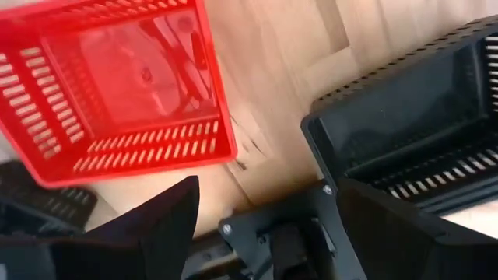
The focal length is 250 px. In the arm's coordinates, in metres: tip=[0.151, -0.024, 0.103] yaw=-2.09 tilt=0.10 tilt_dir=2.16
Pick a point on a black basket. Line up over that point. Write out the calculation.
Black basket: pixel (400, 131)
Spot straight below the gripper: (265, 105)
Gap right in the image ≈ 0.118 m
Gap up in the image ≈ -0.021 m
Image right, in the arm's axes = (cos(yaw), sin(yaw)) = (cos(-2.09), sin(-2.09)) = (-0.496, -0.868)
Image up, in the arm's axes = (-sin(yaw), cos(yaw)) = (0.868, -0.496)
Move = gap right * image right + gap up * image up = 0.118 * (-0.496, -0.868) + (-0.021) * (0.868, -0.496) = (-0.077, -0.092) m
New position = tip + move = (0.151, -0.024) + (-0.077, -0.092) = (0.074, -0.116) m
Length of the move = sqrt((-0.077)^2 + (-0.092)^2) = 0.120 m
Lined up before moving (within 0.02 m)? 0.120 >= 0.02, so no
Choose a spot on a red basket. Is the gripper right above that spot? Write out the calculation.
Red basket: pixel (114, 111)
Spot straight below the gripper: (265, 105)
Gap right in the image ≈ -0.130 m
Gap up in the image ≈ -0.005 m
Image right, in the arm's axes = (cos(yaw), sin(yaw)) = (cos(-2.09), sin(-2.09)) = (-0.496, -0.868)
Image up, in the arm's axes = (-sin(yaw), cos(yaw)) = (0.868, -0.496)
Move = gap right * image right + gap up * image up = -0.130 * (-0.496, -0.868) + (-0.005) * (0.868, -0.496) = (0.060, 0.115) m
New position = tip + move = (0.151, -0.024) + (0.060, 0.115) = (0.211, 0.091) m
Length of the move = sqrt(0.060^2 + 0.115^2) = 0.130 m
Lined up (within 0.02 m)? 0.130 >= 0.02, so no
